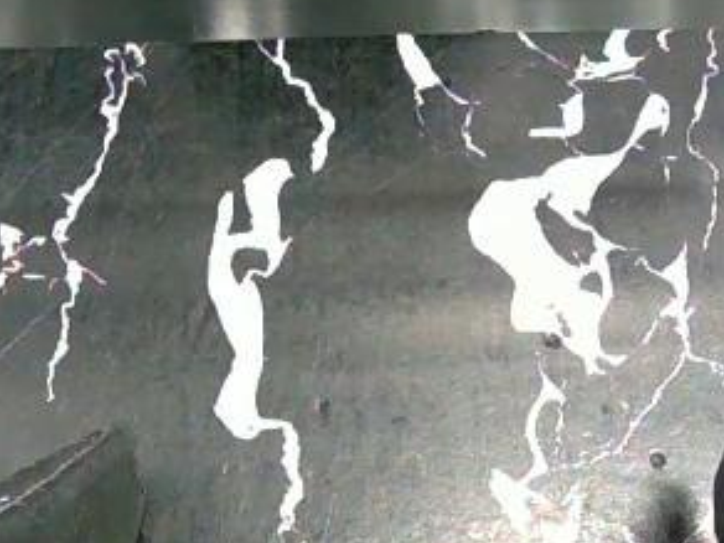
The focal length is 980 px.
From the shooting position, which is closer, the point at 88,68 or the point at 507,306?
the point at 507,306

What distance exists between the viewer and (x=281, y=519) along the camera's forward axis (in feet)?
0.51

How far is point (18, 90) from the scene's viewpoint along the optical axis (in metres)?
0.19

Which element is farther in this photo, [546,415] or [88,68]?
[88,68]

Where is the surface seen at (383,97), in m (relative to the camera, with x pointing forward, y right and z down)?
(0.188, 0.004, -0.033)

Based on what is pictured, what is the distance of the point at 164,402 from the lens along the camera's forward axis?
16.3 cm

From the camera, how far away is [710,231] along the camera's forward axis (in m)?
0.17

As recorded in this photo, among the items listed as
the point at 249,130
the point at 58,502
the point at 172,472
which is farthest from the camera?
the point at 249,130

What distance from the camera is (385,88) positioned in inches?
7.43

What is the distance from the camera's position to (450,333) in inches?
6.59

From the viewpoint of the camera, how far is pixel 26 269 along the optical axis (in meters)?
0.17

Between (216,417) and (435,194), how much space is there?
5.6 centimetres

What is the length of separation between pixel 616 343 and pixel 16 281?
0.10m

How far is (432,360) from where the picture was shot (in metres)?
0.17

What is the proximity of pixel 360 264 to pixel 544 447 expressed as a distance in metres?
0.04

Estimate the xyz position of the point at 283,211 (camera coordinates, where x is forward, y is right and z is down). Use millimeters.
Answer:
(177, -14, -10)

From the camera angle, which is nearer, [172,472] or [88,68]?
[172,472]

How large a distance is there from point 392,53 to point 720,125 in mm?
65

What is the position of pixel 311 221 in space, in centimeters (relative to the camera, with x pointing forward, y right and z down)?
(17.7, -0.9, -0.9)

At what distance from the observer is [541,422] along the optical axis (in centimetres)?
16.0

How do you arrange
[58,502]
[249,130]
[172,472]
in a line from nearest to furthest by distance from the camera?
[58,502], [172,472], [249,130]

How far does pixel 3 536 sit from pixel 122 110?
0.10 metres

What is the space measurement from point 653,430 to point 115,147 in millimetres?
109
